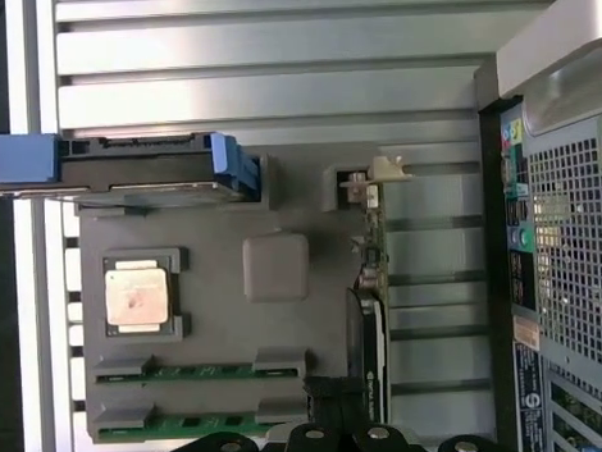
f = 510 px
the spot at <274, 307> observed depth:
36 cm.
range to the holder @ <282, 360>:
35 cm.
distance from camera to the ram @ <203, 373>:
35 cm.
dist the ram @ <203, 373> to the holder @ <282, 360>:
5 cm.
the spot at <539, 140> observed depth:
29 cm.
